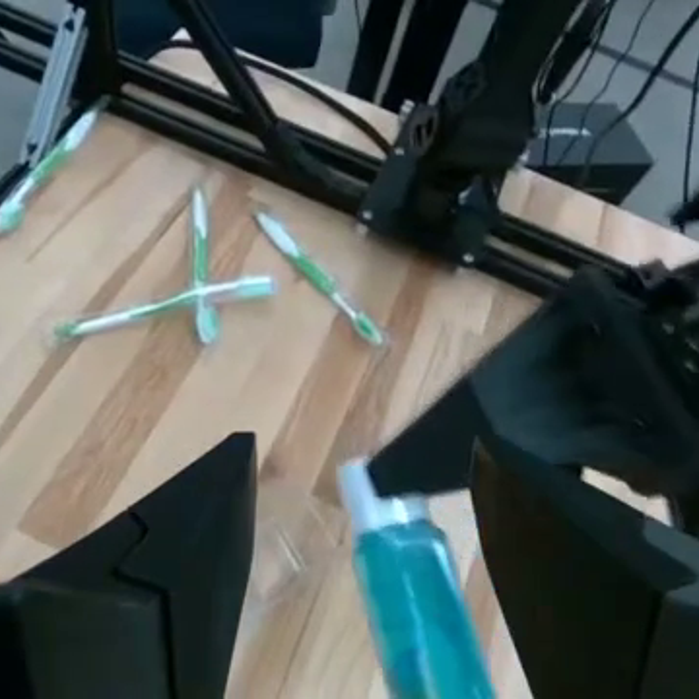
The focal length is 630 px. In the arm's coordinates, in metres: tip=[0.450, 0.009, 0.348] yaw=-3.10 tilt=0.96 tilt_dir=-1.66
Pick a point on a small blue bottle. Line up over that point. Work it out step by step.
Small blue bottle: at (424, 632)
Spot straight below the gripper: (218, 684)
Error right in the picture ~ 0.031 m
Error up in the picture ~ -0.016 m, ignoring height (the point only appears above the landing spot because of the viewpoint)
Picture right, in the arm's axes = (cos(yaw), sin(yaw)) = (cos(-3.10), sin(-3.10)) = (-0.999, -0.042)
Picture up, in the arm's axes = (-sin(yaw), cos(yaw)) = (0.042, -0.999)
Move = error right * picture right + error up * picture up = 0.031 * (-0.999, -0.042) + (-0.016) * (0.042, -0.999) = (-0.032, 0.015) m
Goal = tip + move = (0.450, 0.009) + (-0.032, 0.015) = (0.418, 0.024) m
Length of the move = sqrt((-0.032)**2 + 0.015**2) = 0.035 m
Lined up before moving (within 0.02 m)? 0.035 >= 0.02, so no
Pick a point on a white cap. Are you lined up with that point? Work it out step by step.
White cap: at (375, 513)
Spot straight below the gripper: (218, 684)
Error right in the picture ~ 0.020 m
Error up in the picture ~ 0.012 m
Picture right, in the arm's axes = (cos(yaw), sin(yaw)) = (cos(-3.10), sin(-3.10)) = (-0.999, -0.042)
Picture up, in the arm's axes = (-sin(yaw), cos(yaw)) = (0.042, -0.999)
Move = error right * picture right + error up * picture up = 0.020 * (-0.999, -0.042) + 0.012 * (0.042, -0.999) = (-0.019, -0.013) m
Goal = tip + move = (0.450, 0.009) + (-0.019, -0.013) = (0.431, -0.004) m
Length of the move = sqrt((-0.019)**2 + (-0.013)**2) = 0.023 m
Lined up (within 0.02 m)? 0.023 >= 0.02, so no
